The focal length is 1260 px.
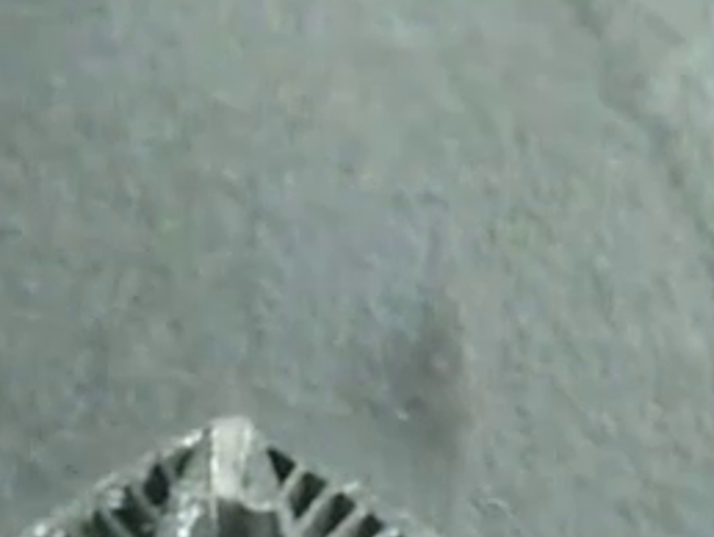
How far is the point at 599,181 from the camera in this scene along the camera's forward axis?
0.543 ft

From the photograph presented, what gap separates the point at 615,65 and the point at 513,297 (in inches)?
1.42

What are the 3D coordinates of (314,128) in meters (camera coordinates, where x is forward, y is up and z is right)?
(0.160, 0.018, -0.005)

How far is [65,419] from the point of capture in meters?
0.146

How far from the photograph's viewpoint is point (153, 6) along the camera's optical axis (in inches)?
6.34

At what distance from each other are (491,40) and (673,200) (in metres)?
0.032

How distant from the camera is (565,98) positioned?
0.550 feet

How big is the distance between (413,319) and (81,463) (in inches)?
1.72

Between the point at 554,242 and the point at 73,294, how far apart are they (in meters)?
0.061

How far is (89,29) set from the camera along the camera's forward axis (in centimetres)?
15.9

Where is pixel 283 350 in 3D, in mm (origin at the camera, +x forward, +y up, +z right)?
(153, -10, -9)

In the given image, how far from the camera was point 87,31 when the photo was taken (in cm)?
15.9

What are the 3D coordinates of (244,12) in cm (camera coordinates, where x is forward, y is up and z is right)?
(16.3, 3.3, -1.5)

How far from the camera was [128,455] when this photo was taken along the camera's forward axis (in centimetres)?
14.6

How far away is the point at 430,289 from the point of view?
15.8 centimetres

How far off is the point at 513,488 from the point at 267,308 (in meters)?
0.037

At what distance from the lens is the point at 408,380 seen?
0.154 metres

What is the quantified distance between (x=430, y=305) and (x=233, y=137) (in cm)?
3.3
